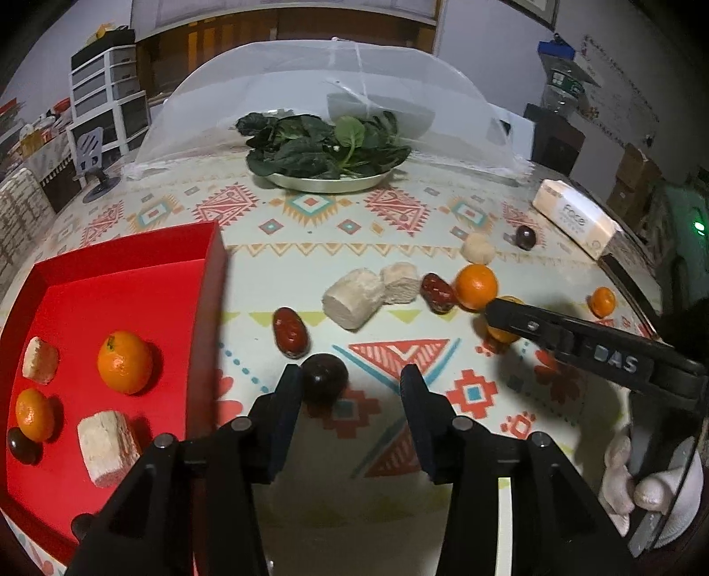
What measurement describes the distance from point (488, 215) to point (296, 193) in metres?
0.233

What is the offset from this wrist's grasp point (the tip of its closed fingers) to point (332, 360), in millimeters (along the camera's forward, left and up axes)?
(3, 10, 5)

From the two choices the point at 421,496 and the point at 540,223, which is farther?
the point at 540,223

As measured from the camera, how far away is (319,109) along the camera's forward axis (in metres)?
0.421

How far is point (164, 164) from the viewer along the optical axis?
315mm

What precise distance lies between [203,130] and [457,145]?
16.68 inches

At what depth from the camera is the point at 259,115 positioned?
0.268 meters

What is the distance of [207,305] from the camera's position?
0.467 feet

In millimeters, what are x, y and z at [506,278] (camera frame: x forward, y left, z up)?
(223, -142, 21)

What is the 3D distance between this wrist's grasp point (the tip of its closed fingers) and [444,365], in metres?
0.065

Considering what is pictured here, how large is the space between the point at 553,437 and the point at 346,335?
0.522 feet

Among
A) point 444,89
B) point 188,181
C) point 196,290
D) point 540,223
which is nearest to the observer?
point 196,290

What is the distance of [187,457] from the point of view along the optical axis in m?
0.059

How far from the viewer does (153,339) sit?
142 millimetres

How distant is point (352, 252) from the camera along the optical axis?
219mm

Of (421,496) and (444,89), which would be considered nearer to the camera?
(421,496)

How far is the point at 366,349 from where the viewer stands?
0.532 ft

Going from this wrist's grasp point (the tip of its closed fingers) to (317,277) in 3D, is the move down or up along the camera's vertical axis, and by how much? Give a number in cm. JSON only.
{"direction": "up", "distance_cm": 5.2}

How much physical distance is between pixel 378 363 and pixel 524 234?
225mm

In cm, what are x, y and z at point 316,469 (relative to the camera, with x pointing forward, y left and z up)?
(11.4, 1.8, -8.3)

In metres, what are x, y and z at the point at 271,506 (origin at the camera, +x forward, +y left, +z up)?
(0.098, 0.038, -0.098)

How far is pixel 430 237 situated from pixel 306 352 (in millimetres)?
162

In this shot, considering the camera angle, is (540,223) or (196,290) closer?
(196,290)

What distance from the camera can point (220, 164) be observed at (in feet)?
1.063

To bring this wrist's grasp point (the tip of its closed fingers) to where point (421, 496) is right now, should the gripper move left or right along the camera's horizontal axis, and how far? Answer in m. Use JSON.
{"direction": "right", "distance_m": 0.035}

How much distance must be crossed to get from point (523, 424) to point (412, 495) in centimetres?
8.5

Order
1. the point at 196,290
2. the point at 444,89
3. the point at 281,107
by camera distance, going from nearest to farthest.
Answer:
the point at 196,290 < the point at 444,89 < the point at 281,107
